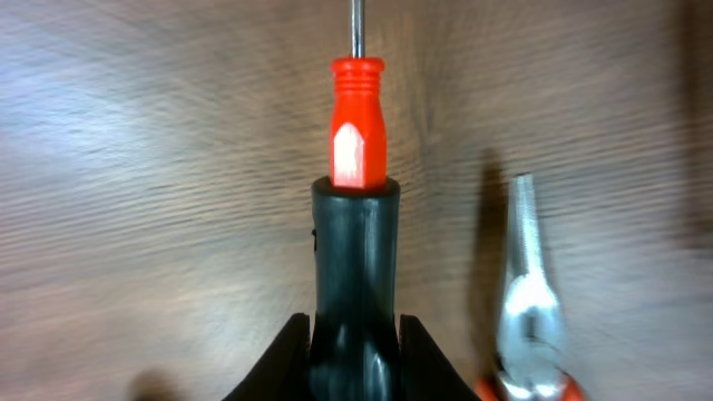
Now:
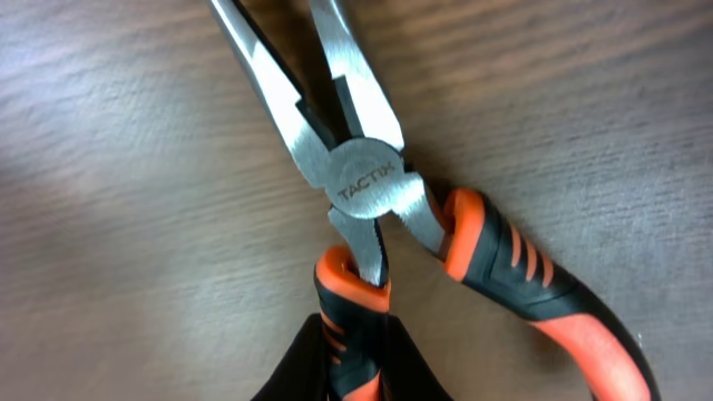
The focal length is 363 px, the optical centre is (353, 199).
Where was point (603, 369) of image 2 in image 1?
out of view
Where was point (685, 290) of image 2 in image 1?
out of view
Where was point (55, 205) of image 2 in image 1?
[194, 374]
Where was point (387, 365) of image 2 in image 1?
on the gripper
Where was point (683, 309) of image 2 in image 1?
out of view
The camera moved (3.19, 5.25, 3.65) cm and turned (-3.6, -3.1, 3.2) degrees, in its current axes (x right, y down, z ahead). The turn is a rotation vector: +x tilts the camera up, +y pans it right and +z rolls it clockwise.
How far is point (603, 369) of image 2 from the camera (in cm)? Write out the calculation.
In image 1: out of view, so can't triangulate
Depth by eye ≈ 7.5 cm
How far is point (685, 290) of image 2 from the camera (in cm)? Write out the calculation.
In image 1: out of view, so can't triangulate
Depth by eye ≈ 9.4 cm
